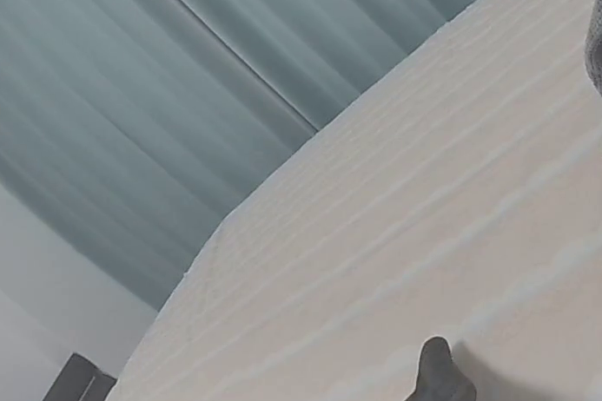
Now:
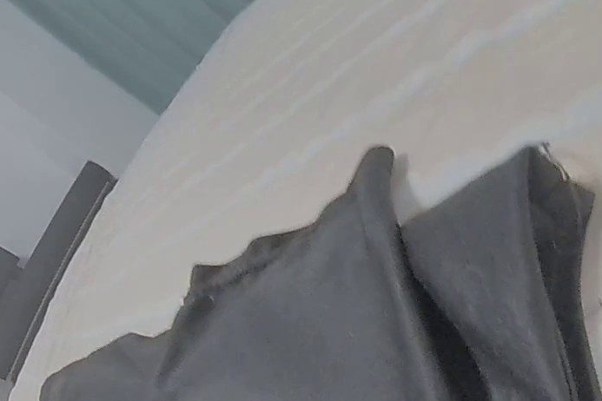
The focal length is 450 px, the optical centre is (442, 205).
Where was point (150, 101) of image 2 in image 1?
[145, 294]
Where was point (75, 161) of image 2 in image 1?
[60, 353]
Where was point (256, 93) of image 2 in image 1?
out of view
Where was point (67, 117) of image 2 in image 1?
[54, 306]
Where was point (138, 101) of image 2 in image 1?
[131, 293]
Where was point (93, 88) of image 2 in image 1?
[82, 276]
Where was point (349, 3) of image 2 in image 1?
[372, 305]
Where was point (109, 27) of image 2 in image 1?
[99, 215]
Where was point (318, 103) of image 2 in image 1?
out of view
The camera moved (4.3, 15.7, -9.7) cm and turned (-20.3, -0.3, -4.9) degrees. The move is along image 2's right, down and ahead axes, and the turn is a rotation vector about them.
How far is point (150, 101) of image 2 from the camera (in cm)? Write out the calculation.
Match in image 1: (145, 294)
Lens distortion: too large to triangulate
Depth ≈ 236.3 cm
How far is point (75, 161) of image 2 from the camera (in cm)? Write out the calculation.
Match in image 1: (60, 353)
Lens distortion: too large to triangulate
Depth ≈ 201.0 cm
